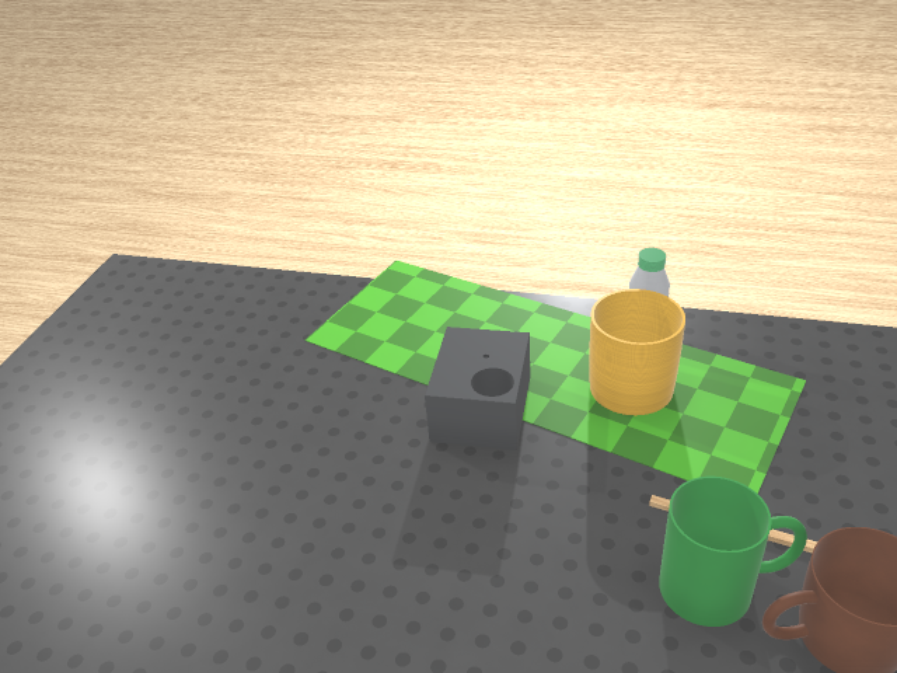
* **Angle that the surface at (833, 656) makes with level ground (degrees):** 84
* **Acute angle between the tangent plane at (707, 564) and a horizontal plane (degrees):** 90
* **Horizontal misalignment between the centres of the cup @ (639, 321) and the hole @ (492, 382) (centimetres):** 16.7
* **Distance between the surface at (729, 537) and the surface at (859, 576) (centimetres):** 10.9
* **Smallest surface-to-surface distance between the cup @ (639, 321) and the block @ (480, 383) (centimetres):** 6.6
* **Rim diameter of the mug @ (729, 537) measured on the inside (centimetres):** 7.6
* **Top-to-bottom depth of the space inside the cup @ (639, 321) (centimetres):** 9.5
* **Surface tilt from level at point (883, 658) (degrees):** 86
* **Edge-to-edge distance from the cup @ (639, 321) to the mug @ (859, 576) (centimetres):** 24.8
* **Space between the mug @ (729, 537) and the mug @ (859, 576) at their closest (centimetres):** 1.3
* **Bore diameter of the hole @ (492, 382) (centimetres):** 4.5
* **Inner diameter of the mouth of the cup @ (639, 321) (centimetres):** 9.2
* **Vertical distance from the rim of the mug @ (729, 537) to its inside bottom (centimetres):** 9.8
